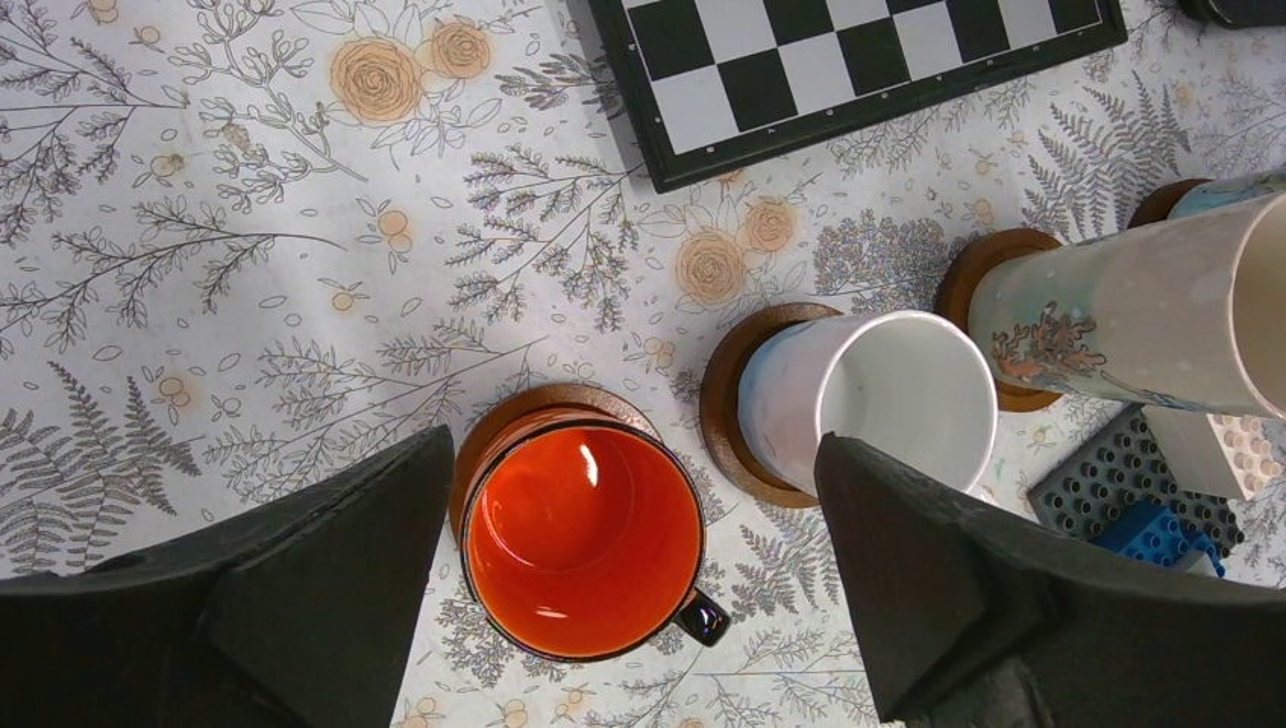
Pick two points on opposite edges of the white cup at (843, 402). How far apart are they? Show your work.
True size ≈ 11.2 cm
Edge pixels: (738, 405), (995, 399)
Apparent size = √((995 - 738)² + (405 - 399)²) = 257 px
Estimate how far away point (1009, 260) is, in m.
0.369
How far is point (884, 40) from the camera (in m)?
0.343
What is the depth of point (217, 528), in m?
0.087
